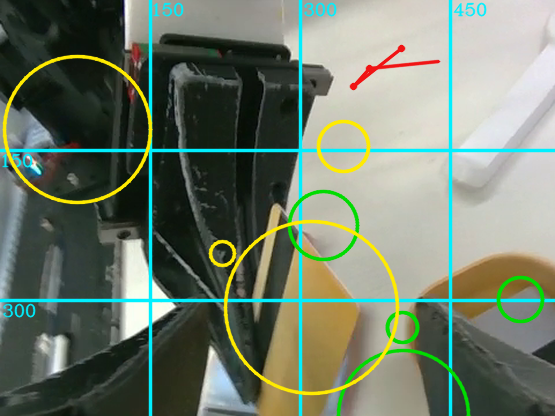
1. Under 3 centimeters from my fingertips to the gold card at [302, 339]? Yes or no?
yes
